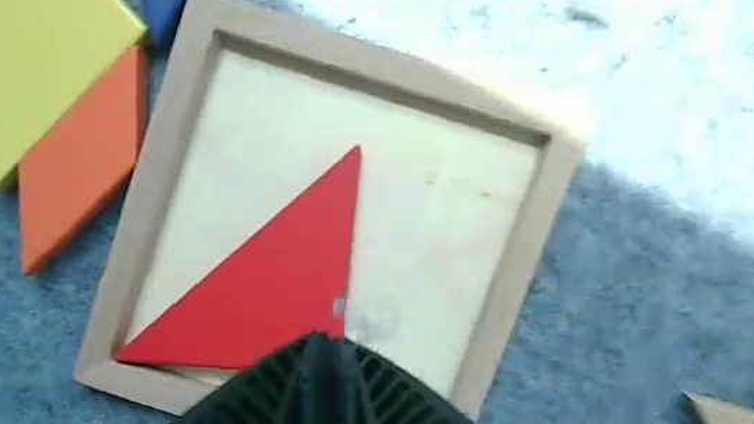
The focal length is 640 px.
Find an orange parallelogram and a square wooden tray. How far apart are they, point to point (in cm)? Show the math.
Orange parallelogram: at (80, 155), depth ≈ 18.8 cm
Square wooden tray: at (187, 74), depth ≈ 18.5 cm
Difference in the image plane ≈ 4.0 cm
Depth difference = 18.8 − 18.5 = 0.3 cm
Total distance = √(difference in the image plane² + depth difference²) = √(4.0² + 0.3²) = 4.0 cm
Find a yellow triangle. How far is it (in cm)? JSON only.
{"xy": [34, 21], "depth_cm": 18.5}
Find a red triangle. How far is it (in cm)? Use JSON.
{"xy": [267, 275], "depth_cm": 19.1}
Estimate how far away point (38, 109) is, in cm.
18.7
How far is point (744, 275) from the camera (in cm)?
18.9
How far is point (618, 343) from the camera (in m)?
0.19
